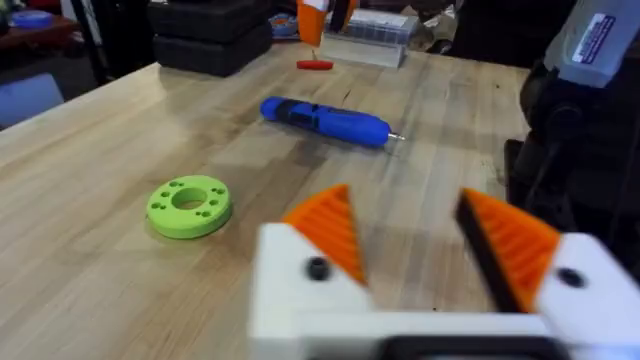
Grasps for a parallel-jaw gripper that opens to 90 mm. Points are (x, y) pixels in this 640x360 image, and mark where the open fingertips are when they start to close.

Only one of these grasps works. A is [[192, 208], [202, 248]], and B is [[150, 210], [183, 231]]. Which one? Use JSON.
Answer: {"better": "A", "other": "finger_hits_object"}

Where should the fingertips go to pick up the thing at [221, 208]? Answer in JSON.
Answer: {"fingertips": [[145, 231], [233, 221]]}

